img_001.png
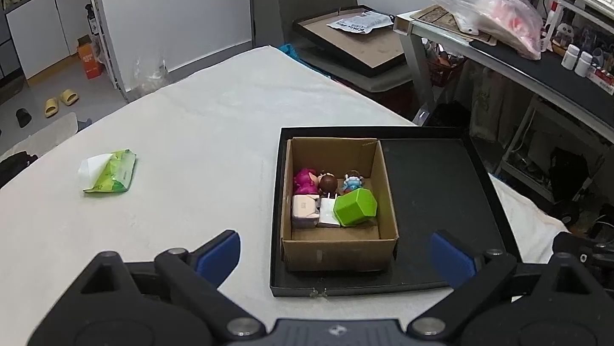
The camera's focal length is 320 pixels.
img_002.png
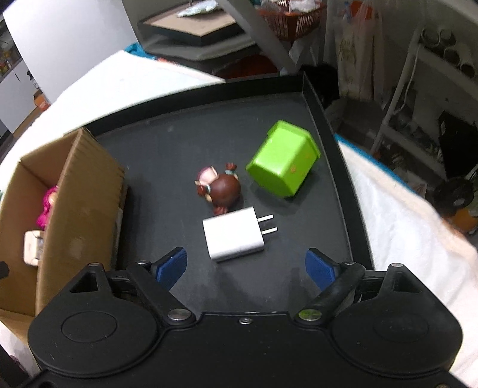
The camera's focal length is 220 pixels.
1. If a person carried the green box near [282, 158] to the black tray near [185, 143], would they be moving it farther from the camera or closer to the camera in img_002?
farther
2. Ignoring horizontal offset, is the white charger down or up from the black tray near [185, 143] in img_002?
down
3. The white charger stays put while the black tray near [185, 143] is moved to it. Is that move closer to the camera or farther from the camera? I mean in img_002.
closer
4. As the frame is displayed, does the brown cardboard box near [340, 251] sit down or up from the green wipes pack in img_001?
down
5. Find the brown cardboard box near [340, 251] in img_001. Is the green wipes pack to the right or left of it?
left
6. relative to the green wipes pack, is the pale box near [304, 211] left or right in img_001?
right
